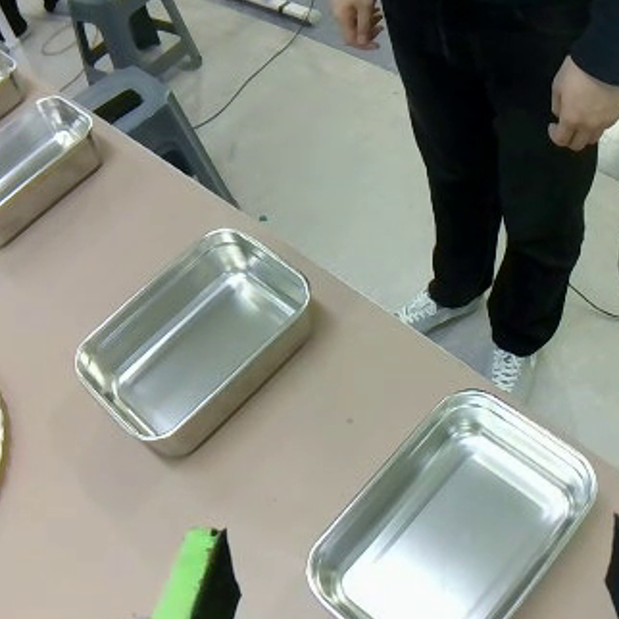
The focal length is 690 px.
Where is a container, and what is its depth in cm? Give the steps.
Pixel: (456, 531)
Edges: (379, 470), (527, 593)
Apparent size = √((527 − 379)² + (593 − 470)²) = 192 px
Real size ≈ 13.1 cm
Distance from the camera = focal length × real size / apparent size = 690 × 13.1 / 192 = 47.1 cm
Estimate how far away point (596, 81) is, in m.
0.692
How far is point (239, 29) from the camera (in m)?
2.416
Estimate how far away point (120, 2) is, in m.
1.912
